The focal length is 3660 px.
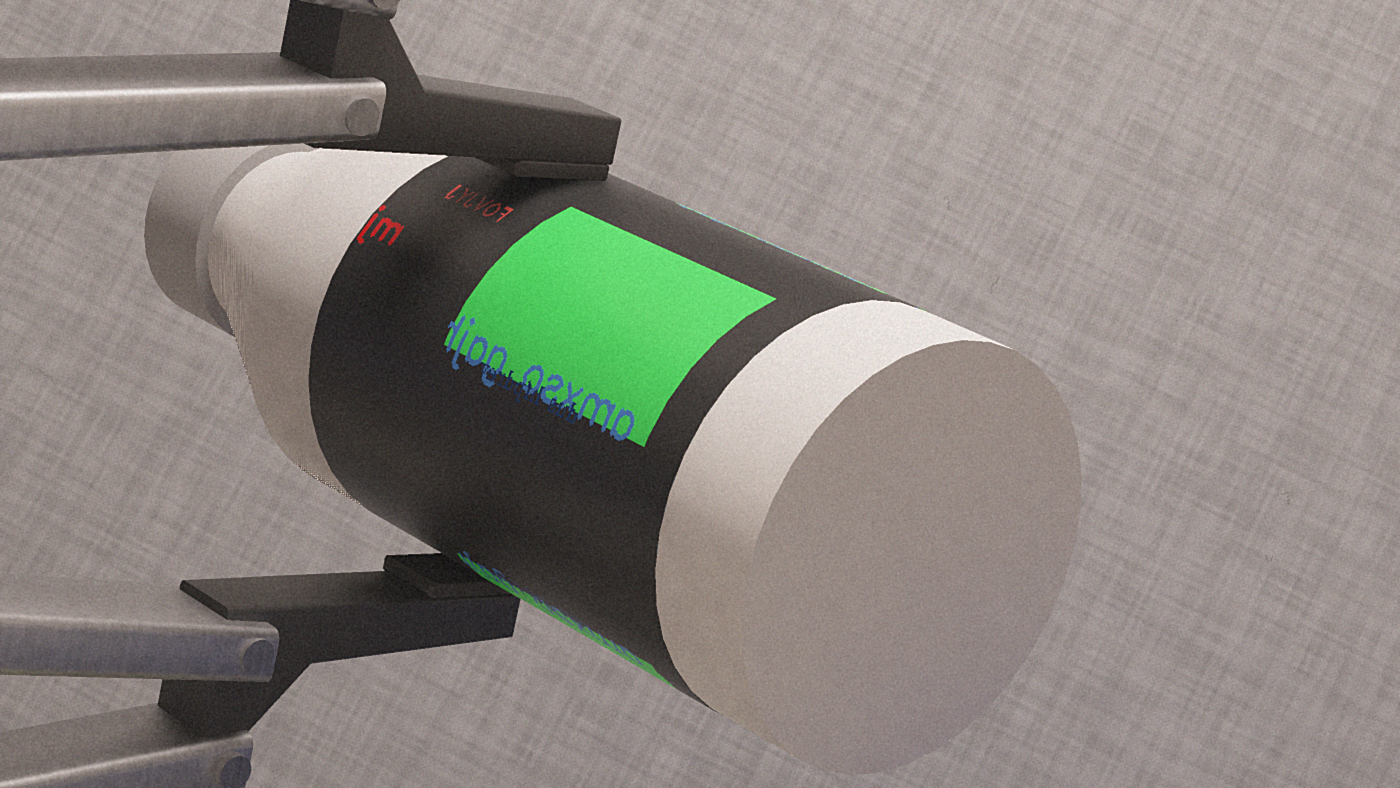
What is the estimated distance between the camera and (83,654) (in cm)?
42.1

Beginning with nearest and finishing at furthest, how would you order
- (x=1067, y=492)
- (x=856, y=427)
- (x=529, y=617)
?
(x=856, y=427)
(x=1067, y=492)
(x=529, y=617)

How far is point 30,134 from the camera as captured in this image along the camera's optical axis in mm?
394

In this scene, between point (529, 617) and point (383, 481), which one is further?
point (529, 617)

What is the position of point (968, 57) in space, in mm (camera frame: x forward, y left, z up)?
(703, -52, 65)

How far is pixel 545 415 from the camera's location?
0.42 meters

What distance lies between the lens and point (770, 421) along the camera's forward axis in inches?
15.83

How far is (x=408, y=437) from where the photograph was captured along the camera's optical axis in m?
0.44

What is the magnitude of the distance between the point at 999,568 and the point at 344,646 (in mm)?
83

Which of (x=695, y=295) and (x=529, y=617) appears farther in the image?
(x=529, y=617)

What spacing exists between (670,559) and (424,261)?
6.0cm

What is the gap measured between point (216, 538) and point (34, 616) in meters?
0.26

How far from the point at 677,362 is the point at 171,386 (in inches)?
11.35

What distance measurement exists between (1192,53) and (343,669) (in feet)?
0.66

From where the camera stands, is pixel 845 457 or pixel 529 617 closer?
pixel 845 457

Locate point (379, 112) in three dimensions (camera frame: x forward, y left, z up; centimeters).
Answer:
(42.4, 3.7, 3.3)

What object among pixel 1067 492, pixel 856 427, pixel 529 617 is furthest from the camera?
pixel 529 617

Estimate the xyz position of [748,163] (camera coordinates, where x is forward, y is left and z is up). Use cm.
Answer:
(69.8, -0.9, 4.4)

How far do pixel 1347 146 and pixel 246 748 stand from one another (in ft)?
1.06

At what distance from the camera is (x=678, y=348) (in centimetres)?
41.6

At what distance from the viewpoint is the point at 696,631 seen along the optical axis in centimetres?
40.8

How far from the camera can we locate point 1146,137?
69.9cm

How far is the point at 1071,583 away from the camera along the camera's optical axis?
0.68 m
